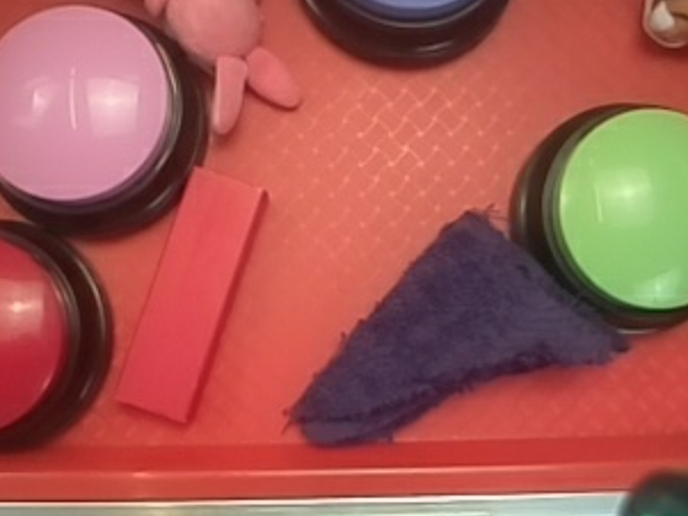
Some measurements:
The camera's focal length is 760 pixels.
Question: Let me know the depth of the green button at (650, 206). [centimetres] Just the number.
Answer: 25.8

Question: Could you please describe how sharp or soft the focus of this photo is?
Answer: The photo is somewhat soft and slightly blurry.

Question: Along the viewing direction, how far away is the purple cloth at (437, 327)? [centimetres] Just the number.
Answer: 27.8

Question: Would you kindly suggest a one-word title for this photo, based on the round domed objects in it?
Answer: Buttons

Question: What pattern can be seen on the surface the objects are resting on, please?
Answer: A woven, basket-like pattern

